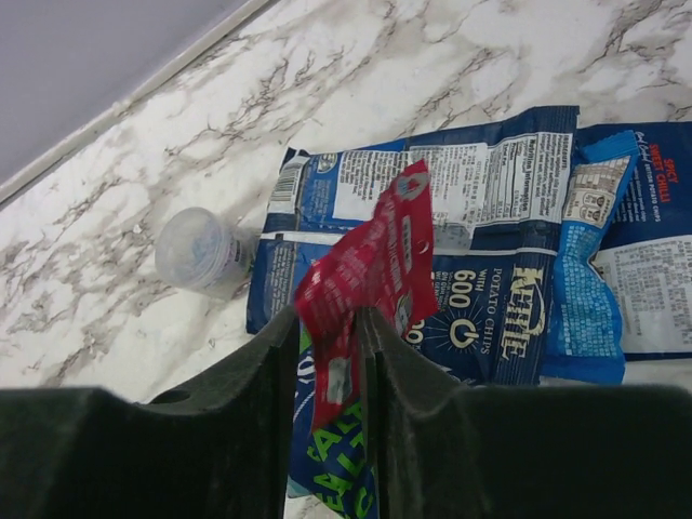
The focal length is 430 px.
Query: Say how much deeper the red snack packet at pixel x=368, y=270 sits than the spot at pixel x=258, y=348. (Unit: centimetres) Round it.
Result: Relative to the spot at pixel x=258, y=348, the red snack packet at pixel x=368, y=270 is further back by 5 centimetres.
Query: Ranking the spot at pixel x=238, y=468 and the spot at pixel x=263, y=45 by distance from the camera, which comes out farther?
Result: Given the spot at pixel x=238, y=468 and the spot at pixel x=263, y=45, the farther one from the lens is the spot at pixel x=263, y=45.
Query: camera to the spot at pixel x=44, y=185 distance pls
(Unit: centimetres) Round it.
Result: Seen from the camera, the spot at pixel x=44, y=185 lies at a depth of 49 centimetres.
